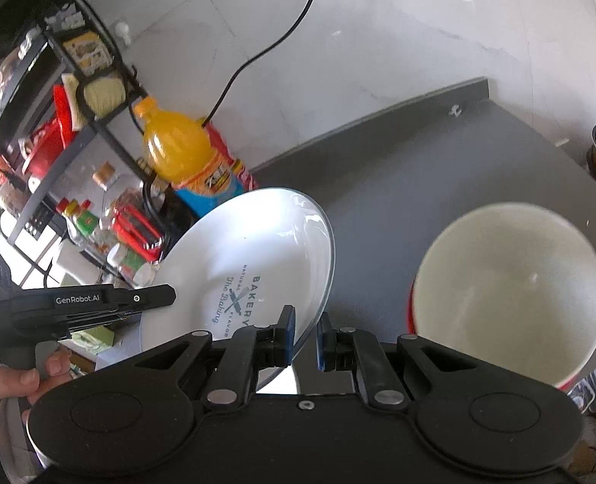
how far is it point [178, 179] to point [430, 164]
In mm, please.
354 mm.
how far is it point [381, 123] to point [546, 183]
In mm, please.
296 mm.
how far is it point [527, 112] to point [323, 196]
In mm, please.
546 mm.
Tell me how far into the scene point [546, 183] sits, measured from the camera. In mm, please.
267 mm.
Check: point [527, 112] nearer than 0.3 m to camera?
No.
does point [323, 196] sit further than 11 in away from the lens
Yes.
